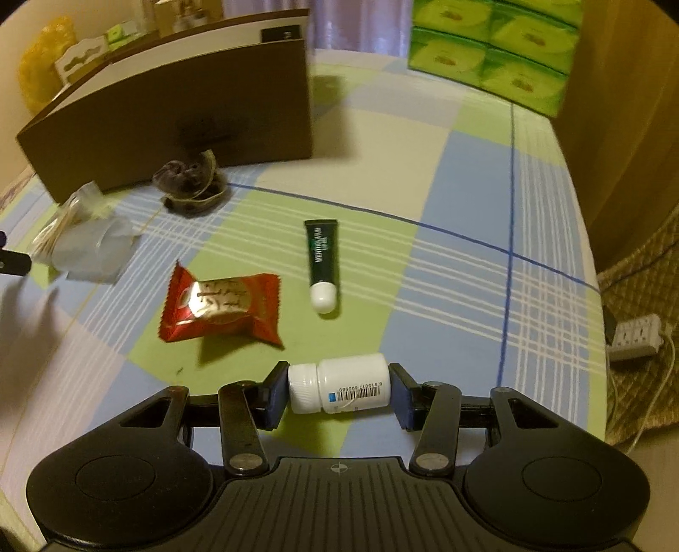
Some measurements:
How far does the spot at pixel (164, 296) lie from the point of view of this shot?
A: 201 mm
B: 123 mm
C: 539 mm
D: 329 mm
Answer: A
When you look at this picture and think about how far things are from the camera, which would you say is nearer, the spot at pixel (267, 291) or the spot at pixel (259, 156)?
A: the spot at pixel (259, 156)
B: the spot at pixel (267, 291)
Answer: B
I want to know how far the spot at pixel (234, 249) is from the spot at pixel (96, 239).
A: 58 mm
B: 29 mm
C: 15 mm
D: 117 mm
Answer: D
How far away does the spot at pixel (467, 138) sit from the point where this was shot?
A: 305 mm
B: 156 mm
Answer: A
How far is the spot at pixel (164, 296) located from the spot at pixel (259, 156)?
A: 156 mm
B: 311 mm
C: 220 mm
D: 110 mm
Answer: A
